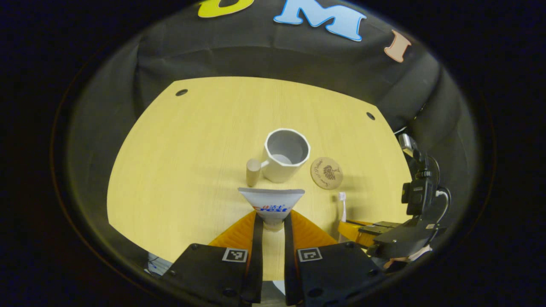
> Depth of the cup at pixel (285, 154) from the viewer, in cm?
The cup at pixel (285, 154) sits about 28.5 cm away.
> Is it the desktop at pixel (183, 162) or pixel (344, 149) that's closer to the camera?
That would be the desktop at pixel (183, 162).
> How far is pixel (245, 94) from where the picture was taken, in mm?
I'd say 432 mm.
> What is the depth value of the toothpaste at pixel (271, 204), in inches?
3.5 in from the camera.
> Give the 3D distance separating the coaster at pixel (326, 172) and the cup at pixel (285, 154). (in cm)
They're about 11.2 cm apart.
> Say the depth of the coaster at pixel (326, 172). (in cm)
Roughly 29.9 cm from the viewpoint.
